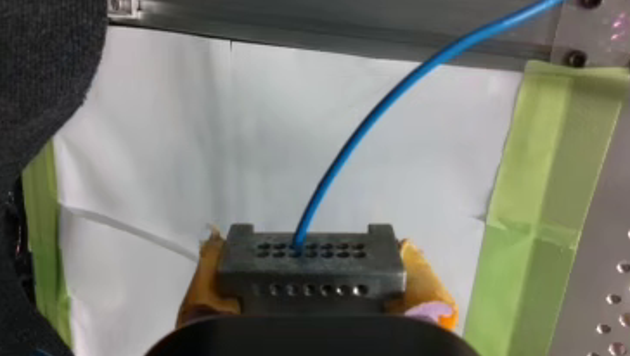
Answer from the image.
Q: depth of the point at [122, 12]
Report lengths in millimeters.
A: 390
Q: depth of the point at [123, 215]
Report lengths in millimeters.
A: 461
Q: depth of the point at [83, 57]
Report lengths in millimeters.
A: 379
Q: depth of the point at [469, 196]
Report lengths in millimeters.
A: 317
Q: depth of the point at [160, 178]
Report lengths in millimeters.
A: 429
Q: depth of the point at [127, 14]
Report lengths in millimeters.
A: 390
